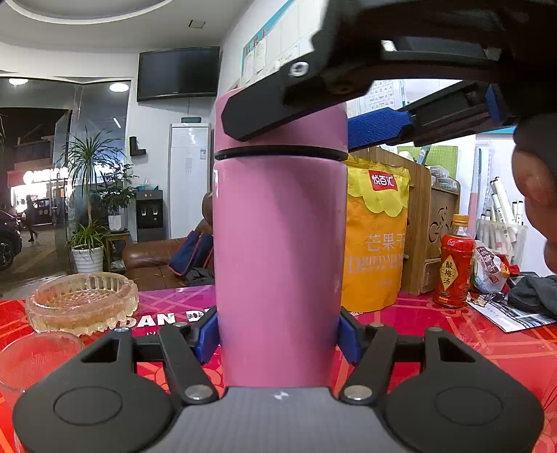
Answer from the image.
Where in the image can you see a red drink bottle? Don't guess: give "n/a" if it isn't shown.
x=456, y=266
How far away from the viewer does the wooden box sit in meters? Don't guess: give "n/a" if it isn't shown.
0.46 meters
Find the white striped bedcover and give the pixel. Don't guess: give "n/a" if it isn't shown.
n/a
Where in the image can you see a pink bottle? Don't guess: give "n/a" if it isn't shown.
x=279, y=251
